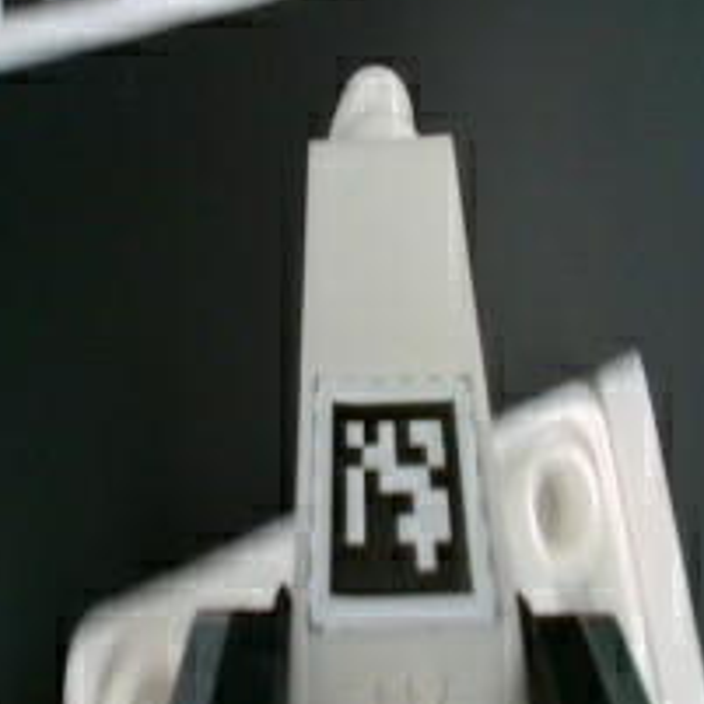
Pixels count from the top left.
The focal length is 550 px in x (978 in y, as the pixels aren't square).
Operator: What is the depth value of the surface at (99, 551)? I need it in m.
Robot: The camera is 0.218 metres from the surface at (99, 551).
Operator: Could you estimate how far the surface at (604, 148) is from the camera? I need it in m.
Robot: I'd estimate 0.278 metres.
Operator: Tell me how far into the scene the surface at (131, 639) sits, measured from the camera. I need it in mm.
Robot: Estimated at 209 millimetres.
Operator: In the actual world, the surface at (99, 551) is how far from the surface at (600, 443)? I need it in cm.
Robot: It's about 20.3 centimetres.
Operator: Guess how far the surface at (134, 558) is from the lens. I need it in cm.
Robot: About 21.9 centimetres.
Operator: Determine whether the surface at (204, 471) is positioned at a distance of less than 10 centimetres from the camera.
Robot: no
